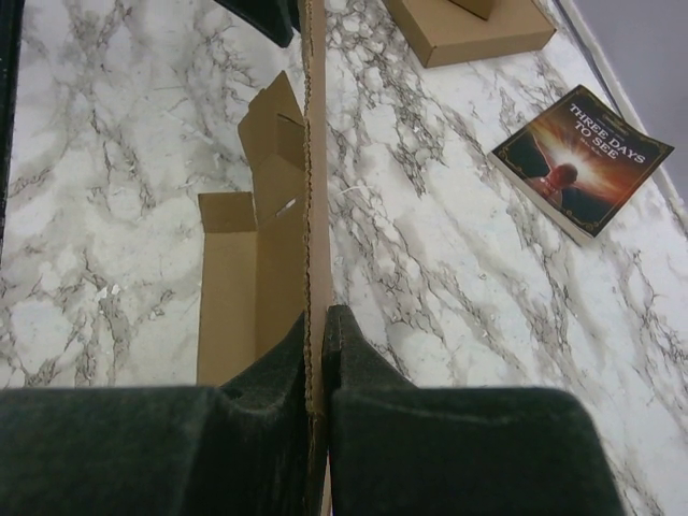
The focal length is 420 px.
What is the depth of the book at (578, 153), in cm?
48.9
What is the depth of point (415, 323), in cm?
38.6
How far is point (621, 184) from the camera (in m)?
0.49
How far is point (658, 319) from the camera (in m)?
0.44
